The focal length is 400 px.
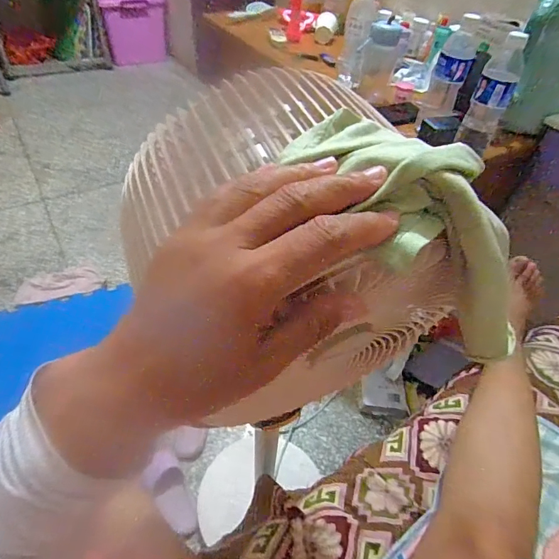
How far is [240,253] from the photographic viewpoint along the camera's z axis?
0.545ft

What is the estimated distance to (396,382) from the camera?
45.18 inches

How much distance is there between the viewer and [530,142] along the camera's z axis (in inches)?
32.42

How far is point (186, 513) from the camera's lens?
0.92 metres

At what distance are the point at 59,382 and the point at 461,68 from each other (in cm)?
84.1

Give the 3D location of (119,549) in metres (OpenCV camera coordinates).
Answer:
(-0.181, 0.306, 0.455)

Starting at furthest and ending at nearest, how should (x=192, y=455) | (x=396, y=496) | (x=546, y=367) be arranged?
(x=192, y=455) → (x=546, y=367) → (x=396, y=496)

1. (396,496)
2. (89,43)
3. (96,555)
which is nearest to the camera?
(96,555)

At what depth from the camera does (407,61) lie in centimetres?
104.2

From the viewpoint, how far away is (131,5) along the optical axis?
225.4cm

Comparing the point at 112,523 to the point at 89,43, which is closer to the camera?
the point at 112,523

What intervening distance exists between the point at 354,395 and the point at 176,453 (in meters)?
0.51

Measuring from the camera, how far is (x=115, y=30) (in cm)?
231.2

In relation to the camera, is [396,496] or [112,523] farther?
[396,496]

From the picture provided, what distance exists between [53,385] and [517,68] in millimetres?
786

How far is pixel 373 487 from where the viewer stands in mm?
561

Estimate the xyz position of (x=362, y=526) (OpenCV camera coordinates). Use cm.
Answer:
(10.9, 32.4, 52.7)

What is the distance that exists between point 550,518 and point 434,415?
18.9 centimetres

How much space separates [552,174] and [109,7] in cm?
241.7

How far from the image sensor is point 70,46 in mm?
2185

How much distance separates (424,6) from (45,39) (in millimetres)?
1947

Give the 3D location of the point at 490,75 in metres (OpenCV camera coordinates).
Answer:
(0.352, -0.340, 0.667)
